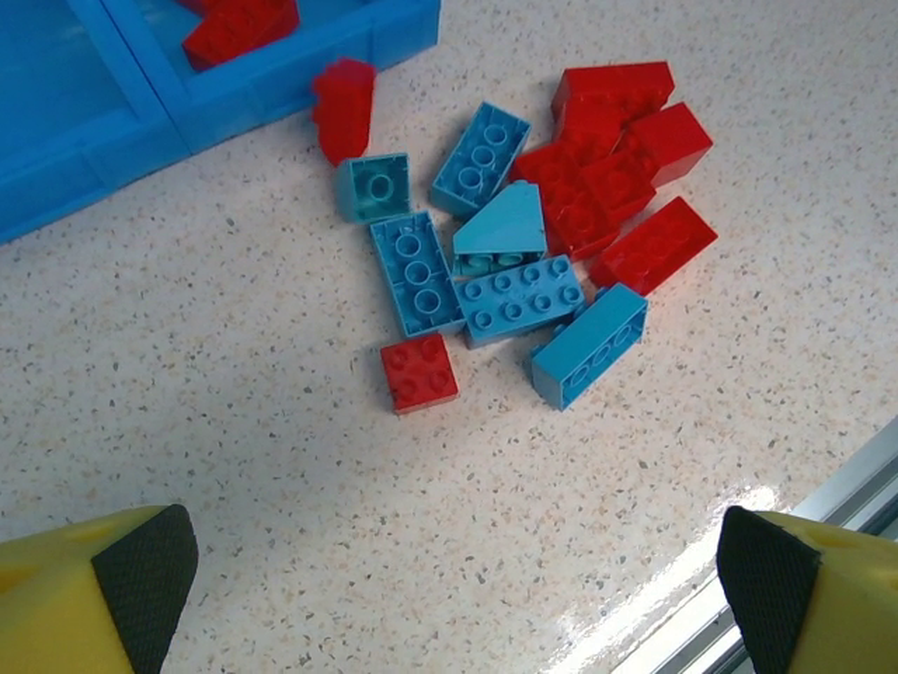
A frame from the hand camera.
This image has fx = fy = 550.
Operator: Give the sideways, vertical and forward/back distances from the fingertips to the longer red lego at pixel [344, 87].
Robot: Left: 2.3 inches; up: 2.4 inches; forward: 9.0 inches.
